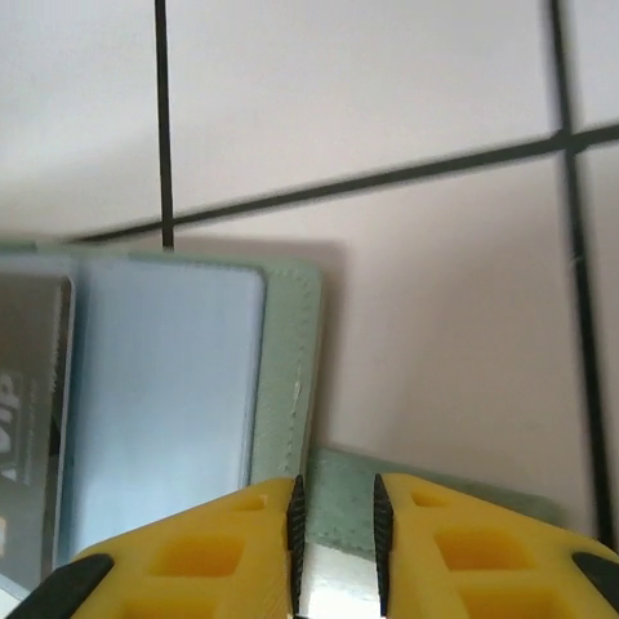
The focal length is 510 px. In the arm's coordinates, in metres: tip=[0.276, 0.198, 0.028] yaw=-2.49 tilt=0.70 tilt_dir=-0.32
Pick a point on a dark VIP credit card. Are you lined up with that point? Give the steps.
Dark VIP credit card: at (17, 315)
Spot straight below the gripper: (374, 482)
Error right in the image: about -0.104 m
Error up in the image: about 0.040 m
Image right, in the arm's axes = (cos(yaw), sin(yaw)) = (cos(-2.49), sin(-2.49)) = (-0.795, -0.606)
Image up, in the arm's axes = (-sin(yaw), cos(yaw)) = (0.606, -0.795)
Move = error right * image right + error up * image up = -0.104 * (-0.795, -0.606) + 0.040 * (0.606, -0.795) = (0.107, 0.031) m
Target = tip + move = (0.276, 0.198) + (0.107, 0.031) = (0.383, 0.229) m
Distance to move = sqrt(0.107^2 + 0.031^2) = 0.111 m
Lined up (within 0.02 m)? 0.111 >= 0.02, so no
